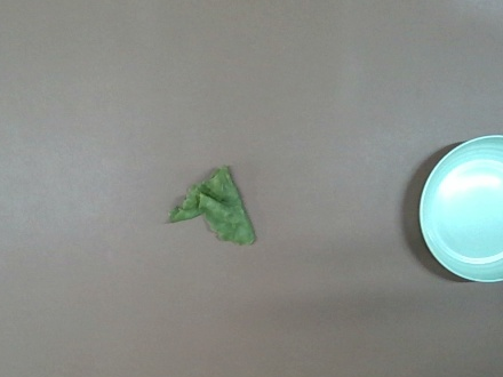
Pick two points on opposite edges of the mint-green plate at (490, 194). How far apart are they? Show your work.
Physical size ≈ 19.8 cm
Opposite edges: (488, 136), (488, 281)
Size in pixels = 281 − 136 = 145 px
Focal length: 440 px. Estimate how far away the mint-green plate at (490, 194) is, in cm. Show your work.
Distance from the camera = focal length × physical size ÷ size in pixels = 440 × 19.8 ÷ 145 = 60.1 cm
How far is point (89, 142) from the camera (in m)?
0.608
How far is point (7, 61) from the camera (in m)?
0.597
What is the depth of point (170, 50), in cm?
59.8
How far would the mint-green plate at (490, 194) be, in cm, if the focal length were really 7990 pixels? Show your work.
Distance from the camera = focal length × physical size ÷ size in pixels = 7990 × 19.8 ÷ 145 = 1091.0 cm
